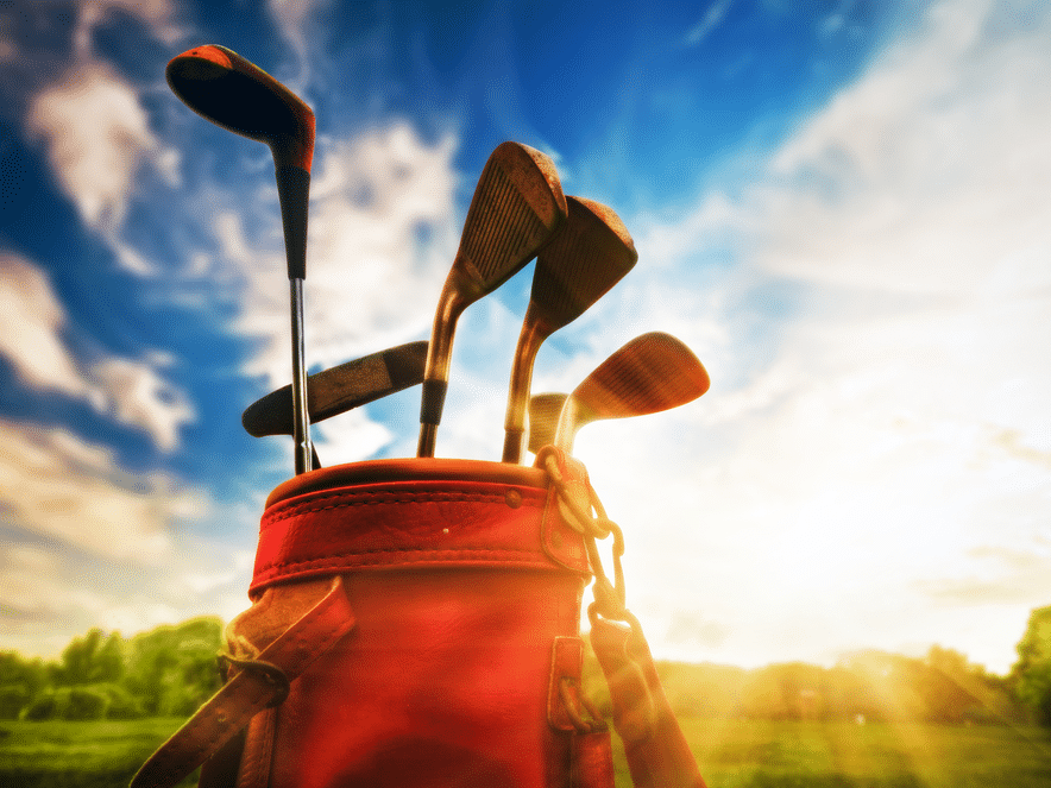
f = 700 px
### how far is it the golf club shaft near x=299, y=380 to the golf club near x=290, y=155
16.3 cm

